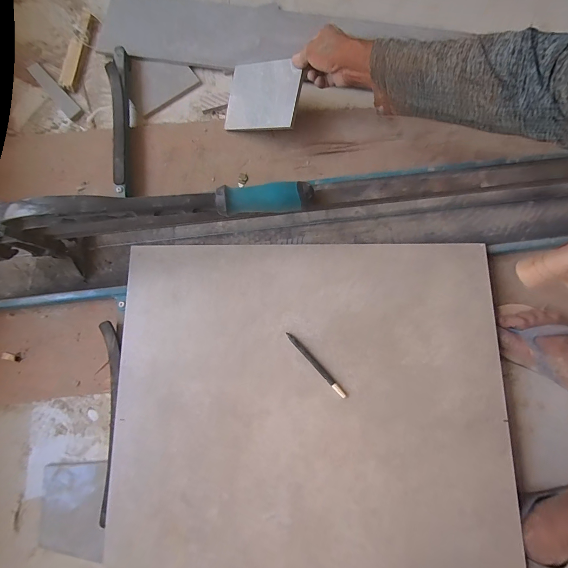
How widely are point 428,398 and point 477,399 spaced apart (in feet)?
0.240

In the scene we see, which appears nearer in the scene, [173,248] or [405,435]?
[405,435]

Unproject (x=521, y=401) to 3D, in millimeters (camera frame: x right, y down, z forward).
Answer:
(399, 198, 515)

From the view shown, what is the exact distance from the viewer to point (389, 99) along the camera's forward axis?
0.443 m

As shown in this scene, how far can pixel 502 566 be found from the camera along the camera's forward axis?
41.8 cm

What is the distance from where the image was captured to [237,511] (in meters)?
0.448

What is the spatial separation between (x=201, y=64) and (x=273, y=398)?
676 millimetres

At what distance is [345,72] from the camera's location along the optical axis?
46.0 centimetres

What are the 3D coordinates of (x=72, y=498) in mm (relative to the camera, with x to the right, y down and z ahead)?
(-337, 342, 490)

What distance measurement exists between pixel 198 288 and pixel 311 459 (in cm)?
31.9

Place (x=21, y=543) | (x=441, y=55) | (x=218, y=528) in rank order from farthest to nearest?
(x=21, y=543), (x=218, y=528), (x=441, y=55)

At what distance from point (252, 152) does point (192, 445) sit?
0.524m

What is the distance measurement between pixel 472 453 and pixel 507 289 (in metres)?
0.280

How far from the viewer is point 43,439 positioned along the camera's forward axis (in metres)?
0.516

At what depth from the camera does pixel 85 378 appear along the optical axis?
52.9 cm

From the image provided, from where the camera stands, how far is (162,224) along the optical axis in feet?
1.450

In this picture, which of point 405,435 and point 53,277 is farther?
point 53,277

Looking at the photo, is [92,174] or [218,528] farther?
[92,174]

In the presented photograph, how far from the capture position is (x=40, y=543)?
1.604 feet

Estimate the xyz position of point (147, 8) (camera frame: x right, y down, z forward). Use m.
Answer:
(-0.291, -0.585, 0.652)

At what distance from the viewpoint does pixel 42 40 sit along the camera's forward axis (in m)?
0.665

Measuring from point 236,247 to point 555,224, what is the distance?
55.1 cm

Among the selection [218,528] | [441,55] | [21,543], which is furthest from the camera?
[21,543]
